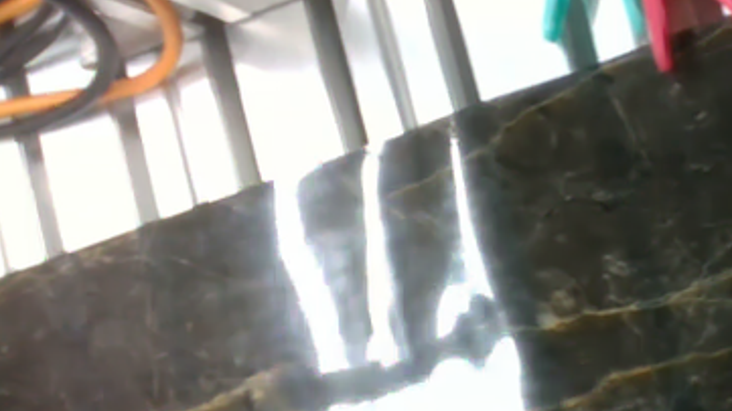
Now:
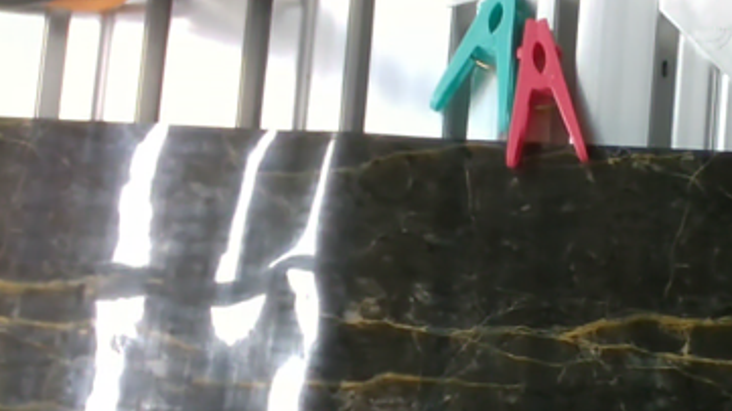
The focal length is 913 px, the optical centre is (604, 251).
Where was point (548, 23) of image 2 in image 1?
out of view
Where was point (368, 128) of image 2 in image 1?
[484, 96]
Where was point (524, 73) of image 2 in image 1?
out of view
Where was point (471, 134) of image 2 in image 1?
[603, 54]
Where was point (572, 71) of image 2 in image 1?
out of view
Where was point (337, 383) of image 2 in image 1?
[559, 404]
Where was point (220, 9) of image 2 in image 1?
[279, 32]
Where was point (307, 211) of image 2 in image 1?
[453, 217]
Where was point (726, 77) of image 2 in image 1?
out of view
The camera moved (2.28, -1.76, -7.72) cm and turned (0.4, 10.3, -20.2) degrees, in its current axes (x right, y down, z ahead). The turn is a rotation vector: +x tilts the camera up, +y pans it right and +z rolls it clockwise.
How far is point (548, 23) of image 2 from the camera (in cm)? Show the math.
Match in image 1: out of view, so can't triangulate
Depth by eye ≈ 35.4 cm
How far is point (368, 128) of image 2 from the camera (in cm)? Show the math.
Match in image 1: (484, 96)
Lens distortion: small
Corrected for the turn = (484, 96) rotated by (-0.4, -10.3, 20.2) degrees = (378, 35)
Disparity in y = 35 − 128 = -93 px
Pixels from centre = 35 − 251 = -216 px
Depth = (focal length × move down − pixels from centre × move ahead) ÷ disparity = (913 × (-1.76) − (-216) × (-7.72)) ÷ (-93) = (-1606.88 − 1667.52) ÷ (-93) = -3274.4 ÷ (-93) = 35.2 cm
